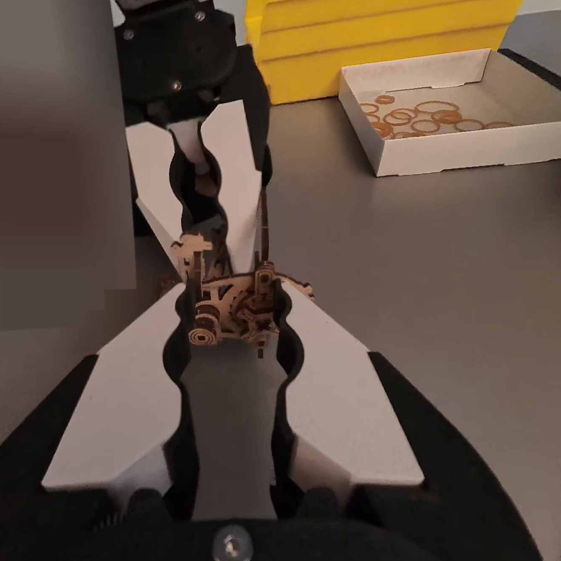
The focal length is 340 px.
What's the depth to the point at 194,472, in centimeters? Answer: 16 cm
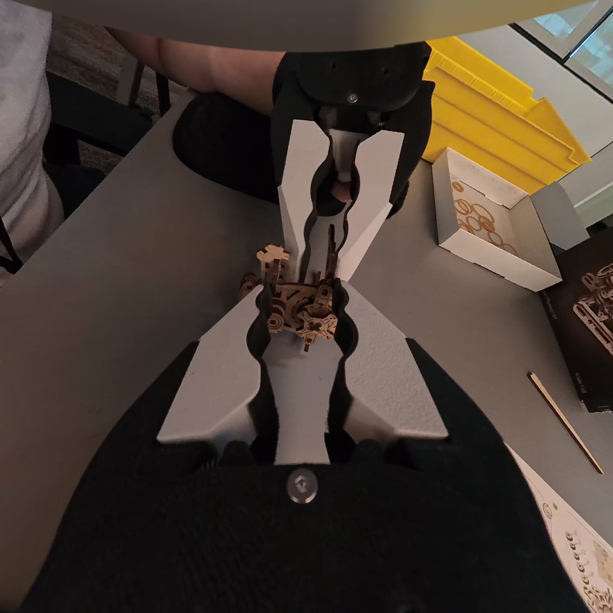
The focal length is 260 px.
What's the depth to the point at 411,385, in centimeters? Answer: 8 cm
